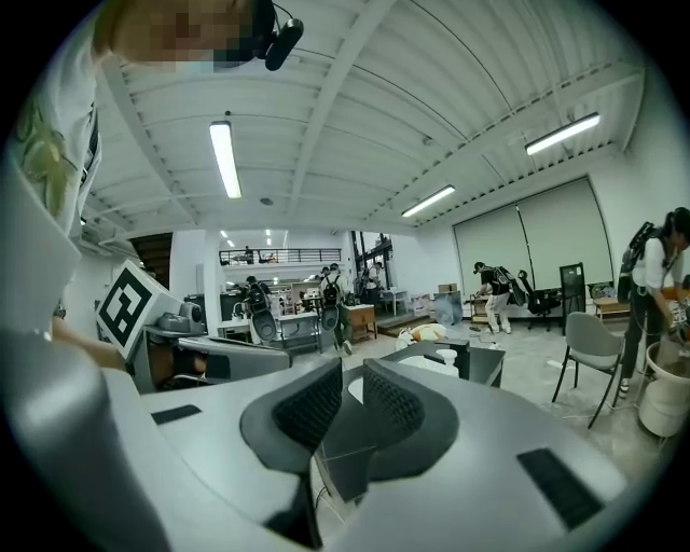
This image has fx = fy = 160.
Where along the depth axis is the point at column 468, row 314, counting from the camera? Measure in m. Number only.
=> 3.66
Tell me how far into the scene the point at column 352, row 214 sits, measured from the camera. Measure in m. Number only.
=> 3.73
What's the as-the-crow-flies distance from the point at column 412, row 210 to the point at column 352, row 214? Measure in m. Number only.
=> 1.40
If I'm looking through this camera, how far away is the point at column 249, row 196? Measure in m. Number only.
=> 2.50
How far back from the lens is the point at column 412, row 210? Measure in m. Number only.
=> 3.04
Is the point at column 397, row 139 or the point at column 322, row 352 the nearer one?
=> point at column 397, row 139
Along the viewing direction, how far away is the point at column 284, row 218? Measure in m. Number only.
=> 3.29
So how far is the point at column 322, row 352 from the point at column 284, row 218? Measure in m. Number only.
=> 2.91
